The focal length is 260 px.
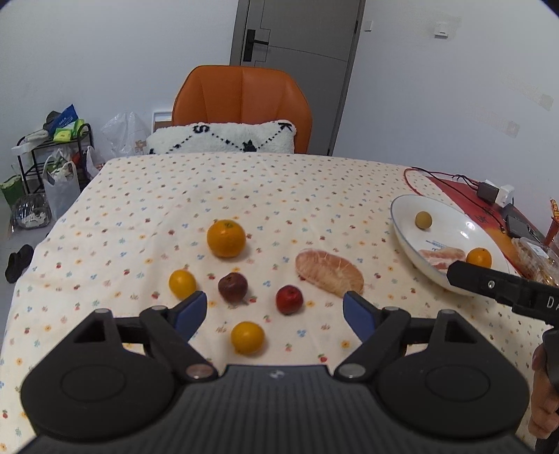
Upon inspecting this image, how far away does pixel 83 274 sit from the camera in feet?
0.681

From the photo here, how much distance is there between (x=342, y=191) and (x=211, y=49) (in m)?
1.566

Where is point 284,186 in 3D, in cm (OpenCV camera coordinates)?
(1.2, -7.4, 40.2)

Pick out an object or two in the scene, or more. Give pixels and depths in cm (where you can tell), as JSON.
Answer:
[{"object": "orange chair", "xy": [242, 101], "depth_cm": 83.2}, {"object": "white cushion", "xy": [223, 138], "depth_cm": 73.2}, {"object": "dark red fruit", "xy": [233, 287], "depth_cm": 21.1}, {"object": "cluttered rack", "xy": [52, 153]}, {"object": "clear food box", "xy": [536, 255]}]

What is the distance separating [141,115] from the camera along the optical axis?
1498mm

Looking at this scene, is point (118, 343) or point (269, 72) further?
point (269, 72)

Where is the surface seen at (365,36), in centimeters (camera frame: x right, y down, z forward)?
(63.6, -140.7, 137.3)

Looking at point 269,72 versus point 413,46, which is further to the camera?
point 413,46

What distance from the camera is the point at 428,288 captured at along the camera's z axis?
263 mm

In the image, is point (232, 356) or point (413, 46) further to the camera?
point (413, 46)

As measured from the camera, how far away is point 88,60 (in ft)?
3.617

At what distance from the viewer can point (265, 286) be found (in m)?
0.239

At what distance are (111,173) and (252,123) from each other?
1.984 feet

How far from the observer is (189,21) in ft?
3.879

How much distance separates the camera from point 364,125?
1.583m

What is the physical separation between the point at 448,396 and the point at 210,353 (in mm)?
171

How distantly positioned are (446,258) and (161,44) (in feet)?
6.075

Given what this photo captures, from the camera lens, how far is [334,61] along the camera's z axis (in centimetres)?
157.0
